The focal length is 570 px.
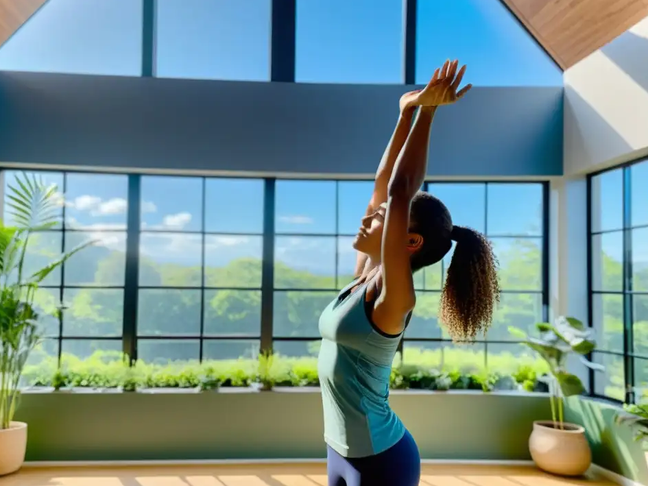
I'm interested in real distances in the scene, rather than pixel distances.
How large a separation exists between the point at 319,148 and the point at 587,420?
2868mm

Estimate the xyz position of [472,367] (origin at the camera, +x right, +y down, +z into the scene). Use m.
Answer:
(1.23, 1.03, 4.74)

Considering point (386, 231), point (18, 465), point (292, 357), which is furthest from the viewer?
point (292, 357)

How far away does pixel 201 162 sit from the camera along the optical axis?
177 inches

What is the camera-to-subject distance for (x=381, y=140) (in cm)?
461

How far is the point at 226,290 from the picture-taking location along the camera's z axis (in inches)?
186

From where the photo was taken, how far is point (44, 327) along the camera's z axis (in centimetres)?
404

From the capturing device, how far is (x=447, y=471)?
4258mm

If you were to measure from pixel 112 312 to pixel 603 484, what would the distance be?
384 centimetres

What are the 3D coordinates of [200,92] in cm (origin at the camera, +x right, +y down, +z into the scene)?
(-98, -120, 452)

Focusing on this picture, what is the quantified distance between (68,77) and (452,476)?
419cm

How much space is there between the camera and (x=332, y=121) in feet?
15.1

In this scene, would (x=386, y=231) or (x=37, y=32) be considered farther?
(x=37, y=32)

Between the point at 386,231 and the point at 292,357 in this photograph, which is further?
the point at 292,357

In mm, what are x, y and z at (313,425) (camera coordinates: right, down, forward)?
(-79, 1399, 4383)

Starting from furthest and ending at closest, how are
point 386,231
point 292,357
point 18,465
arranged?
point 292,357
point 18,465
point 386,231

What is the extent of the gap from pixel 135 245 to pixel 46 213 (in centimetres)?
70

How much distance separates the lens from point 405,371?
181 inches

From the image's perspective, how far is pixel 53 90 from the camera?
4.41 metres

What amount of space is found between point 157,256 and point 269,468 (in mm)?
1898

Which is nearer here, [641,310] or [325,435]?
[325,435]

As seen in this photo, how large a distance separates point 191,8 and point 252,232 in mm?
1970

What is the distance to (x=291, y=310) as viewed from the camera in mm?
4780
